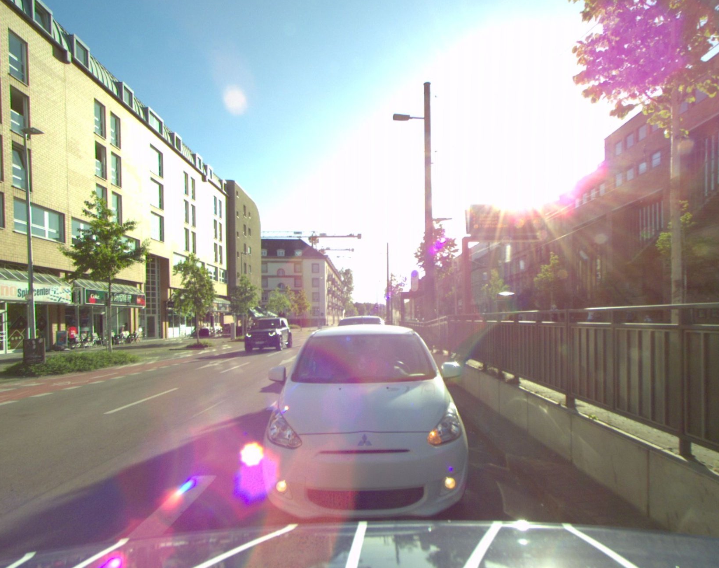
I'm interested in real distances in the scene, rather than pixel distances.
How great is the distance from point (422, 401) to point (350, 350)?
1.08m

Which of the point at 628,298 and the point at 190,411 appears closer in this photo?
the point at 190,411

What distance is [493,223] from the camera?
28.3 feet

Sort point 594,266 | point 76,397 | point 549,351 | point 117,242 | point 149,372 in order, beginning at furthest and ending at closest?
point 594,266
point 117,242
point 149,372
point 76,397
point 549,351

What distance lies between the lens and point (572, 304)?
51.9m

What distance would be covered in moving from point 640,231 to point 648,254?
2403 mm

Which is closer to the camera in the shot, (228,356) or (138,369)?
(138,369)

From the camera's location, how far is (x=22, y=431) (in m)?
6.55

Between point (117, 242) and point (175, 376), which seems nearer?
point (175, 376)

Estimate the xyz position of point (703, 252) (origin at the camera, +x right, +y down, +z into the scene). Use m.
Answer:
(14.31, -1.22, 16.62)

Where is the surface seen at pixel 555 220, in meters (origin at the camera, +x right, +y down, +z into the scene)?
(27.92, -8.77, 57.62)

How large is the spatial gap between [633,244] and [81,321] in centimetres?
5053

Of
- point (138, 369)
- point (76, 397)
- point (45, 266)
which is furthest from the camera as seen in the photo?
point (45, 266)

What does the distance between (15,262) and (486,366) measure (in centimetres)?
2374

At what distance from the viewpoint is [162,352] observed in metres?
24.0

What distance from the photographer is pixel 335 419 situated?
122 inches

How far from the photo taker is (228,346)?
29.9 meters

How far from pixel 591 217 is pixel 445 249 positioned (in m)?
39.6

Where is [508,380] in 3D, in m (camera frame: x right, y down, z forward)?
(2.09, 1.37, 5.45)

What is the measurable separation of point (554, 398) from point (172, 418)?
6391mm

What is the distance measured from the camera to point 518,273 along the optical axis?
70.5m

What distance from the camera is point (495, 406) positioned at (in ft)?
18.4

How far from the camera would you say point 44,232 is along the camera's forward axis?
881 inches
